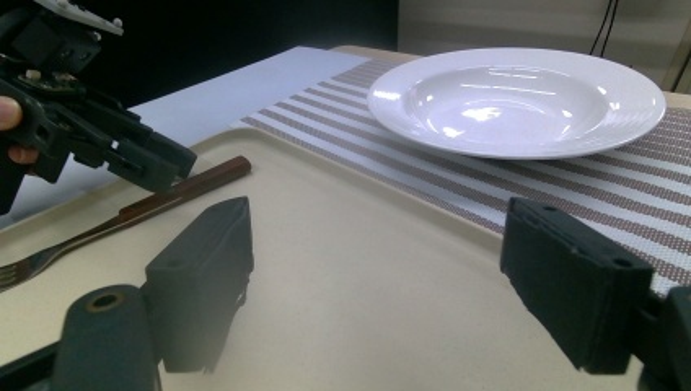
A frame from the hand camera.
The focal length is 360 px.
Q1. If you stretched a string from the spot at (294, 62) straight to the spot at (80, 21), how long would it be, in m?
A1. Around 0.313 meters.

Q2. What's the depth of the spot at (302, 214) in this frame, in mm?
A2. That's 234 millimeters.

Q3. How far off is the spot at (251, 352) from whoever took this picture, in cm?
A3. 16.0 centimeters, roughly.

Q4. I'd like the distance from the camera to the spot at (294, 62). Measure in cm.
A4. 51.9 centimeters or so.

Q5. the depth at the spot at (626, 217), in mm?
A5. Somewhere near 200 millimeters.

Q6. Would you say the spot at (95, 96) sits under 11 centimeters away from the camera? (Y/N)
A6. N

